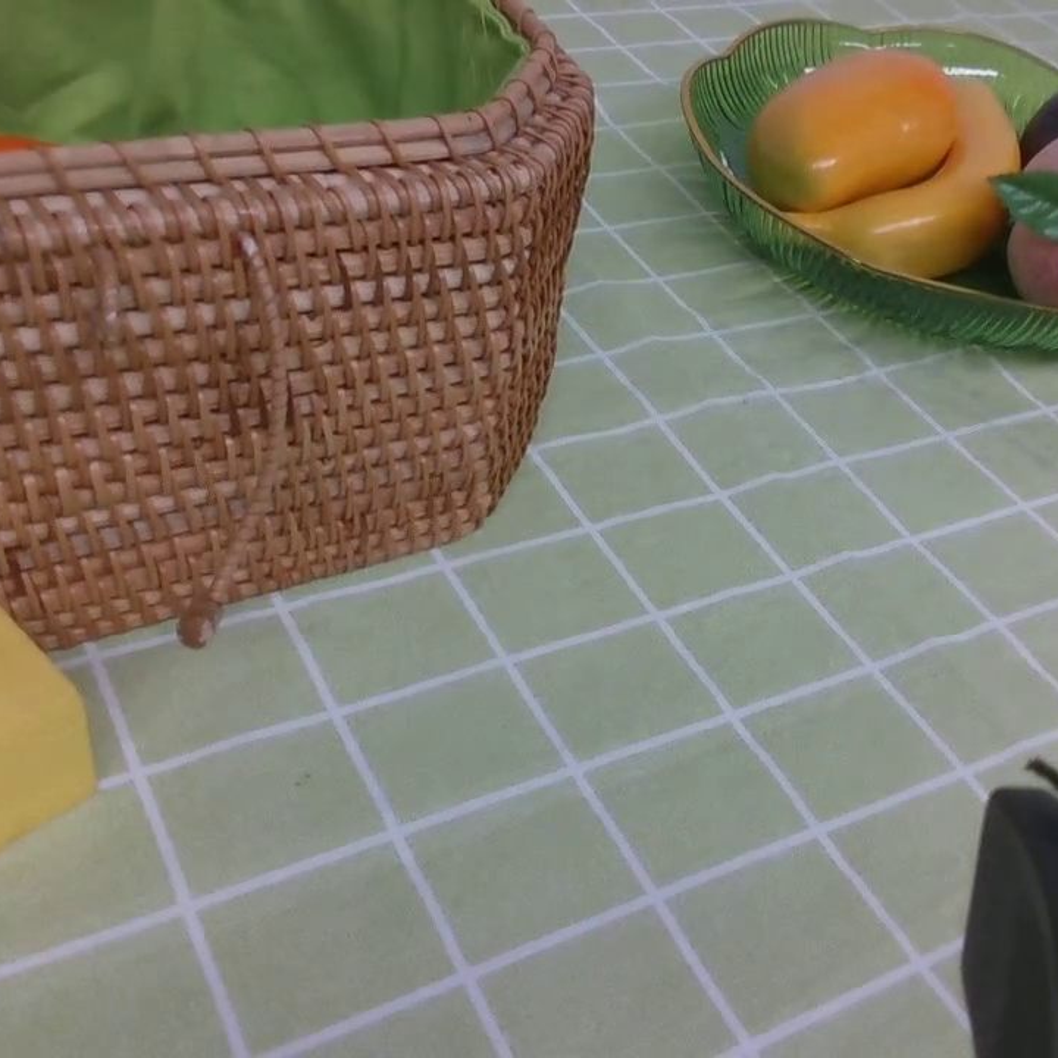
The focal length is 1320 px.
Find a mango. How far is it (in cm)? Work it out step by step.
Position in the image: (854, 130)
Edge pixels: (747, 158), (952, 96)
Span in the image = sqrt((952 - 747)^2 + (158 - 96)^2) = 214 px
Physical span: about 8.5 cm
Depth = focal length * physical span / span in the image = 1320 * 8.5 / 214 = 52.4 cm
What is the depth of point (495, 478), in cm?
38.2
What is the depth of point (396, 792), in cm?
31.7
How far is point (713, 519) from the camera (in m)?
0.42
